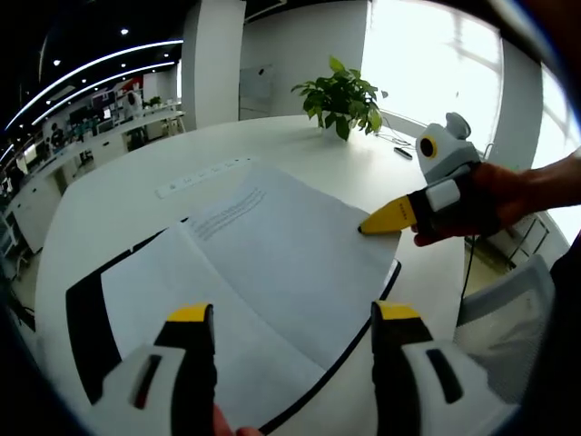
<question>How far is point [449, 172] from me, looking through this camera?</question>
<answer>~0.155 m</answer>
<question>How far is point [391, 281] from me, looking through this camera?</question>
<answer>~0.236 m</answer>
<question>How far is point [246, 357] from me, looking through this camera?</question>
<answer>~0.146 m</answer>
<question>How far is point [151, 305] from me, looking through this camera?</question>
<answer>~0.169 m</answer>
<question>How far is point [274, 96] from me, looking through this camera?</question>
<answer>~2.619 m</answer>
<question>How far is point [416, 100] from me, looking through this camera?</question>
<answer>~1.557 m</answer>
